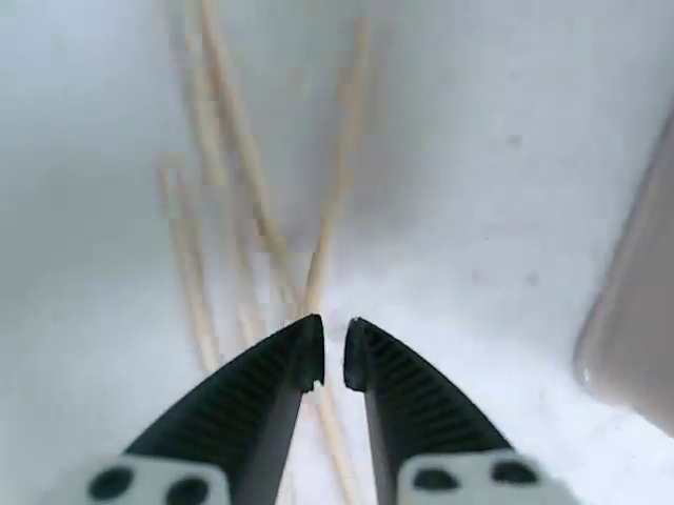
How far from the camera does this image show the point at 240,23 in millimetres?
157

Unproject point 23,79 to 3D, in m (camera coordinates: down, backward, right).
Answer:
(-0.052, -0.149, -0.096)

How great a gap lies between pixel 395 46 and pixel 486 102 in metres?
0.039

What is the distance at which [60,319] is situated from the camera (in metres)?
0.169

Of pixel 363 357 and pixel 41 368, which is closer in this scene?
pixel 363 357

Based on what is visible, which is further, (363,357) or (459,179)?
(459,179)

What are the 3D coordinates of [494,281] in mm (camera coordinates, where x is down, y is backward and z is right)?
(14, -190, 65)

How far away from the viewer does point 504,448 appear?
8.3cm

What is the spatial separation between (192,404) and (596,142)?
173 mm

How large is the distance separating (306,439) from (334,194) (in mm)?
98

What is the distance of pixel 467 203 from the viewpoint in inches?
7.17

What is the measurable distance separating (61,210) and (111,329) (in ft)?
0.146

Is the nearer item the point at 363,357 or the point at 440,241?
the point at 363,357

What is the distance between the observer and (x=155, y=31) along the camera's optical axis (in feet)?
0.505

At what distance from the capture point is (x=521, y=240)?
0.617ft

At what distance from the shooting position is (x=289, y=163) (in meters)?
0.169

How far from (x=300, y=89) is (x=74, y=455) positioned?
155 millimetres

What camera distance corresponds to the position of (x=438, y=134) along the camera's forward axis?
175 mm

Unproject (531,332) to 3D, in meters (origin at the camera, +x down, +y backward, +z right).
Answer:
(0.036, -0.197, 0.082)

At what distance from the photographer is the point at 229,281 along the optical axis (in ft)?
0.575

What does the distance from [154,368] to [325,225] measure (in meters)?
0.082
